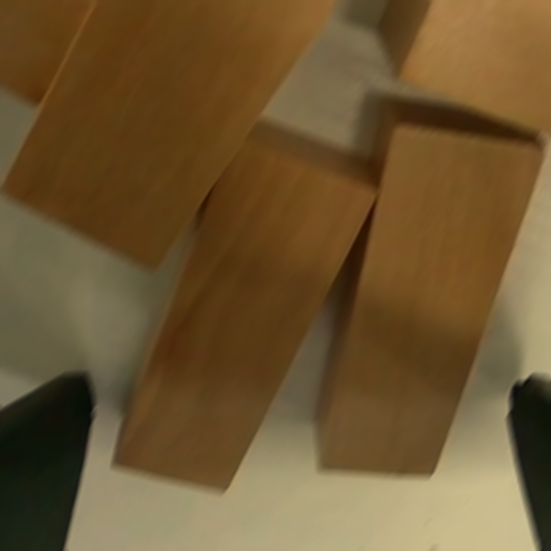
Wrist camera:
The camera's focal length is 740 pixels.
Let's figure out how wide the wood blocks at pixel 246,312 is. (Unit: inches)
1.0

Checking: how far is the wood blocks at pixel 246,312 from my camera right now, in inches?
5.1

